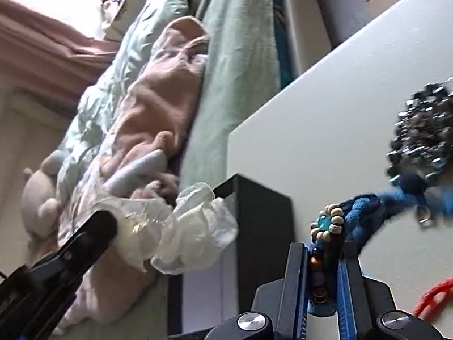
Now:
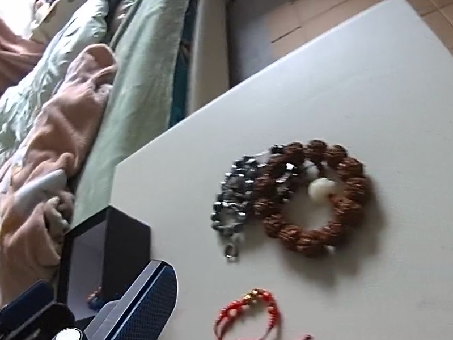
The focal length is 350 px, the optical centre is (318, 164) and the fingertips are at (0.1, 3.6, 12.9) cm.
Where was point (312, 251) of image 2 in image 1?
out of view
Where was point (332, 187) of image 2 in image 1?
out of view
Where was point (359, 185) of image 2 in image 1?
out of view
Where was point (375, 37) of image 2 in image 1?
out of view
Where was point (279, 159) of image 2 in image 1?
out of view
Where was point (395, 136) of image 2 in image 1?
out of view
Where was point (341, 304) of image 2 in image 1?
out of view
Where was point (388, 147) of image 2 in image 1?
out of view
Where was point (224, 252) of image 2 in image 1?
[414, 216]
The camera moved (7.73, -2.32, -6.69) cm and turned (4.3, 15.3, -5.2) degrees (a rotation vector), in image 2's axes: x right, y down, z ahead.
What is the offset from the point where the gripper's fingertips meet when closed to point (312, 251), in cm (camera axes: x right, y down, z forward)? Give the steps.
Match in image 1: out of view, so can't triangulate
Depth by eye ≈ 23.4 cm
Right of the camera ≈ -0.4 cm
Down from the camera ≈ 6.0 cm
From the fingertips = (right, down, depth) - fingertips = (-0.4, 6.0, 23.4) - (0.1, 3.6, 12.9) = (-0.5, 2.4, 10.5) cm
Is that point where the fingertips would close? no
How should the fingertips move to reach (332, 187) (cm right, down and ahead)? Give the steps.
Match in image 1: out of view, so can't triangulate
Depth by eye ≈ 24.8 cm
Right of the camera = (x - centre x) * depth / focal length = (332 - 318) * 24.8 / 350 = 1.0 cm
Down from the camera = (y - centre y) * depth / focal length = (187 - 164) * 24.8 / 350 = 1.6 cm
From the fingertips = (right, down, depth) - fingertips = (1.0, 1.6, 24.8) - (0.1, 3.6, 12.9) = (0.9, -2.0, 11.9) cm
Is that point where the fingertips would close? no
